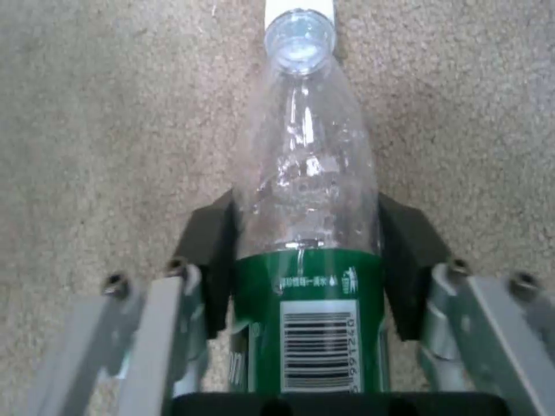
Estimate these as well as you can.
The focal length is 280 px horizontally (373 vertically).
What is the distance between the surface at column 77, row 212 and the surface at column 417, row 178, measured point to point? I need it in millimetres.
Around 177mm.
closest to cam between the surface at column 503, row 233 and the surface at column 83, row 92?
The surface at column 503, row 233.
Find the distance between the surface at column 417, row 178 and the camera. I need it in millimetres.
Around 135mm.
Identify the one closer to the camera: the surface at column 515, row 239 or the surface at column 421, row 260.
The surface at column 421, row 260.
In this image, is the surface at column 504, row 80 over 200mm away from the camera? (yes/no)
No.
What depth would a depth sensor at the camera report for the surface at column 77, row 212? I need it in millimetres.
Around 152mm.
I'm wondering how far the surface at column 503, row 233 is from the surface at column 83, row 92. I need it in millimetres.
Around 226mm.
